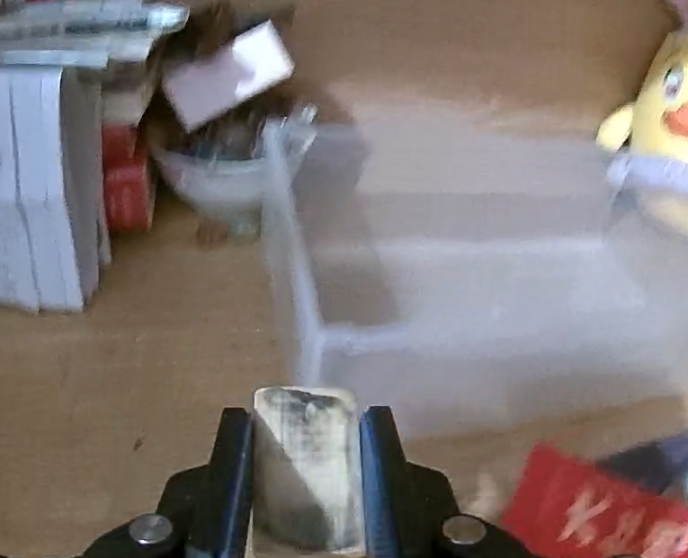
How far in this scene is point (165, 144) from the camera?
31.7cm

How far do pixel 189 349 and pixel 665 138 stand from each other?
381 mm

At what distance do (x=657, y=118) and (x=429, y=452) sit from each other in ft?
1.11

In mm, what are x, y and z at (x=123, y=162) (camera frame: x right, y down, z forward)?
(-124, -67, 292)

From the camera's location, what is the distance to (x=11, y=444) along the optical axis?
0.21 metres

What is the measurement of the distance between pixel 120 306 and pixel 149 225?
6.3 cm

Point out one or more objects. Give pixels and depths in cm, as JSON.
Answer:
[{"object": "small flat grey packet", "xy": [308, 470], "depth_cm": 11.1}]

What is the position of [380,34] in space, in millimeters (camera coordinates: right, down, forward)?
(29, -182, 384)

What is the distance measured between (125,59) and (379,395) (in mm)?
187

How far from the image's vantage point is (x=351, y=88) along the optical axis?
1.332 ft

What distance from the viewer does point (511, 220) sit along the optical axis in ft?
1.20

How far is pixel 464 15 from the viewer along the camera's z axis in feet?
1.26

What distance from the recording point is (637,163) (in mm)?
381

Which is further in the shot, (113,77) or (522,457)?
(113,77)

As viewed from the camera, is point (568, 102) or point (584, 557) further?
point (568, 102)

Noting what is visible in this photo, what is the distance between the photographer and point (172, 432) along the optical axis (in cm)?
22.8

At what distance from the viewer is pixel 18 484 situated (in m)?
0.19

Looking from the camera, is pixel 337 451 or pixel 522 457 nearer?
pixel 337 451
